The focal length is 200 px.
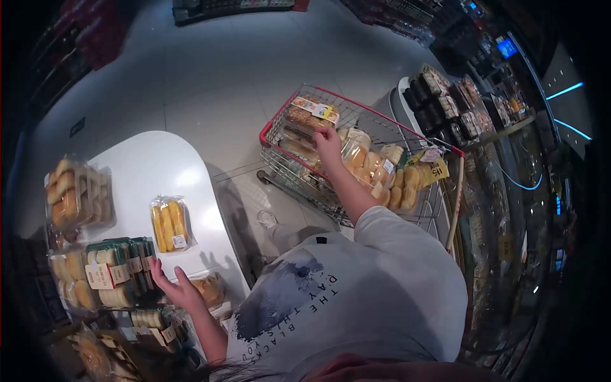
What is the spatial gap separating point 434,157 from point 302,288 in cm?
77.6

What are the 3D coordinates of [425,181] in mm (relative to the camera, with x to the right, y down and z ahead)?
(516, -30, 678)

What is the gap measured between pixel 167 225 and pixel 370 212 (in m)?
0.604

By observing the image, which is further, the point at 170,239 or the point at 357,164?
the point at 357,164

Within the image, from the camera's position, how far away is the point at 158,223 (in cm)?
52.0

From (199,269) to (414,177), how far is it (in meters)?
0.865

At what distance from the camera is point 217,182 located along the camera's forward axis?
48.22 inches

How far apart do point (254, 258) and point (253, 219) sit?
26.9 centimetres

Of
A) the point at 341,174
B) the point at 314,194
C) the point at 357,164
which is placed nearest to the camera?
the point at 341,174

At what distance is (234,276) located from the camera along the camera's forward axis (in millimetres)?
614

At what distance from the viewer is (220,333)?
304mm

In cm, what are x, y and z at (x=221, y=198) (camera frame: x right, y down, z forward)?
(-50.2, 6.3, 119.4)

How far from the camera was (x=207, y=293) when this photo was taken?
0.470m

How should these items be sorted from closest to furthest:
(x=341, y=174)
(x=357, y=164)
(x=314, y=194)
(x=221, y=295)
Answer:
(x=341, y=174) → (x=221, y=295) → (x=357, y=164) → (x=314, y=194)

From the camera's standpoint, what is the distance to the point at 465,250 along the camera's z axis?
85.4cm

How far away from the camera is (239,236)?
4.044ft

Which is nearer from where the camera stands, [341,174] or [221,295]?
[341,174]

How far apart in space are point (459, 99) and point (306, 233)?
6.851ft

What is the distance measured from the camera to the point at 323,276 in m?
0.251

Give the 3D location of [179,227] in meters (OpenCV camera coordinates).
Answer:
(-0.393, 0.127, 0.546)

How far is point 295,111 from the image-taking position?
0.727 m

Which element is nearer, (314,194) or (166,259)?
(166,259)

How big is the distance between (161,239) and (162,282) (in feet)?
1.115
